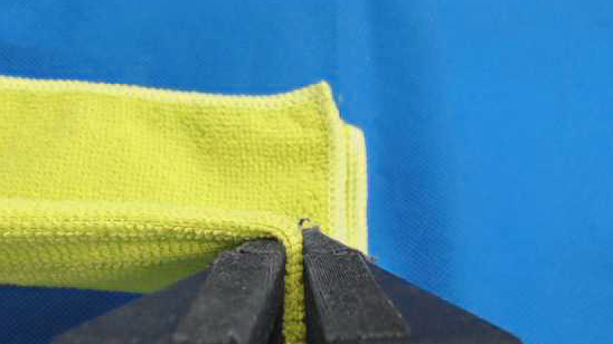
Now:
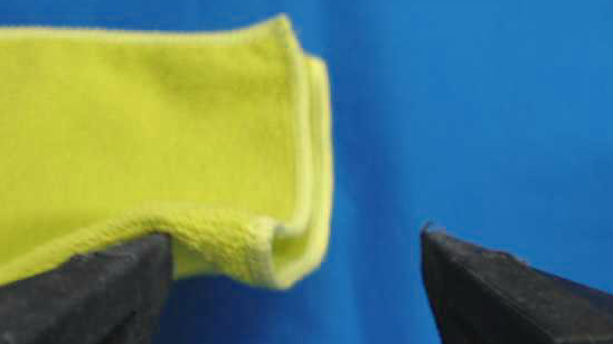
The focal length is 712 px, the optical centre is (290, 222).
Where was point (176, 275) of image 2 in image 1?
moved
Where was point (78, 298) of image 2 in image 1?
on the gripper
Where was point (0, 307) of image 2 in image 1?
on the gripper
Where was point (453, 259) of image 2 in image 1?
on the gripper
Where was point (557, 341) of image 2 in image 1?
on the gripper
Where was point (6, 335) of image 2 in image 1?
on the gripper
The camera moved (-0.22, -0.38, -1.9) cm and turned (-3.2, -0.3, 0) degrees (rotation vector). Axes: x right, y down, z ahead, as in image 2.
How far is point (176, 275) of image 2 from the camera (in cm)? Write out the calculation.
In image 1: it moved, so can't triangulate
Depth by eye ≈ 18.0 cm
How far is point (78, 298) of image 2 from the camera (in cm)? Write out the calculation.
In image 1: it moves with the camera, so can't triangulate
Depth by eye ≈ 11.2 cm
